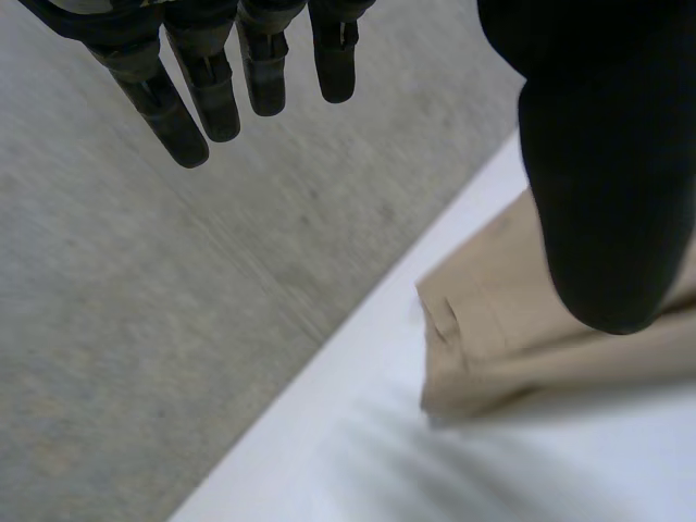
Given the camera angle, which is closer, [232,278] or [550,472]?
[550,472]

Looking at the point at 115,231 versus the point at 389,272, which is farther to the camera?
the point at 389,272

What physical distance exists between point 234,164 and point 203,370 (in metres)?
0.271

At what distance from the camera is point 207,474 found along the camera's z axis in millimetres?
542

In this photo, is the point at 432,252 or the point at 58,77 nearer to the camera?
the point at 58,77

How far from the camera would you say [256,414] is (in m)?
0.570

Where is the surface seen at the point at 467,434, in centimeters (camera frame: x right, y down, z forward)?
(9.6, 13.8, 34.5)

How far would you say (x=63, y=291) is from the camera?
0.477m

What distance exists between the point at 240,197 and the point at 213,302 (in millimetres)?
144

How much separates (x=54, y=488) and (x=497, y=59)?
3.042 ft

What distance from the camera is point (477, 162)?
75.5 centimetres

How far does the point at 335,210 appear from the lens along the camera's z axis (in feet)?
2.066

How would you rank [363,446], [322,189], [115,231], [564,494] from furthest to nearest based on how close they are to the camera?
1. [322,189]
2. [115,231]
3. [363,446]
4. [564,494]

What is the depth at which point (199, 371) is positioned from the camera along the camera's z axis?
543 mm

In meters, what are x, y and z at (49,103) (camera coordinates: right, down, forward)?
(-0.334, -0.180, 0.472)

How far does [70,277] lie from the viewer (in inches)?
18.91

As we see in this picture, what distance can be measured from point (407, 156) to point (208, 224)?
0.332 m

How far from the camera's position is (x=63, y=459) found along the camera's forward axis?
0.475 m

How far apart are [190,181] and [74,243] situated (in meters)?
0.150

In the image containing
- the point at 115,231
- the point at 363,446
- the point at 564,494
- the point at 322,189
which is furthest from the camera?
the point at 322,189

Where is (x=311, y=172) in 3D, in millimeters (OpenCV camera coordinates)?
(-54, -133, 614)

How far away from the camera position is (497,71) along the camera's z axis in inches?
30.84

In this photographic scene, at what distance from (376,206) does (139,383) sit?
1.329 ft
